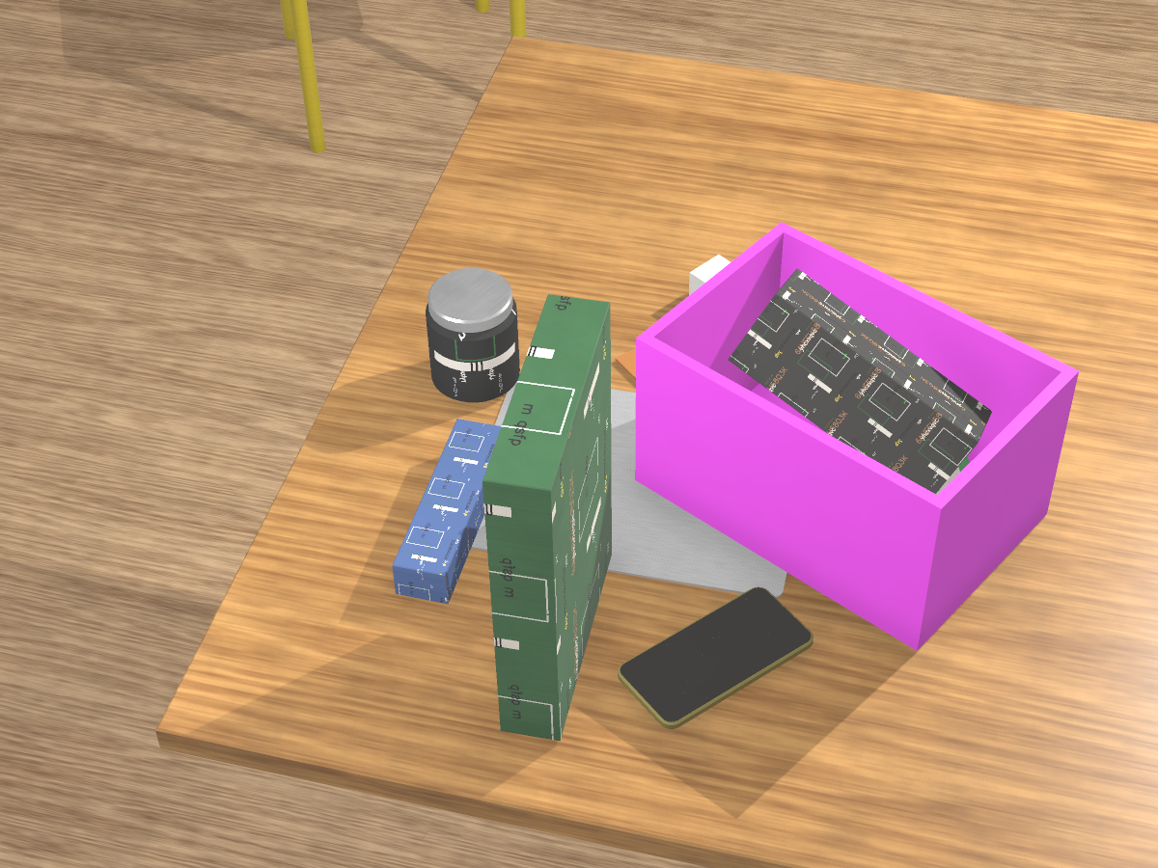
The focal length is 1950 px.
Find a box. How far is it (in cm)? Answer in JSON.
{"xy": [860, 384], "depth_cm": 158.5}
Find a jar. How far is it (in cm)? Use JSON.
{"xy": [473, 335], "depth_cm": 174.8}
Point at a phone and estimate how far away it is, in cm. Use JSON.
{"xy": [714, 657], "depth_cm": 158.2}
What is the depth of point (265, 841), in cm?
250.2
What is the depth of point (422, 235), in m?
1.990
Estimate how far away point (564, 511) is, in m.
1.399
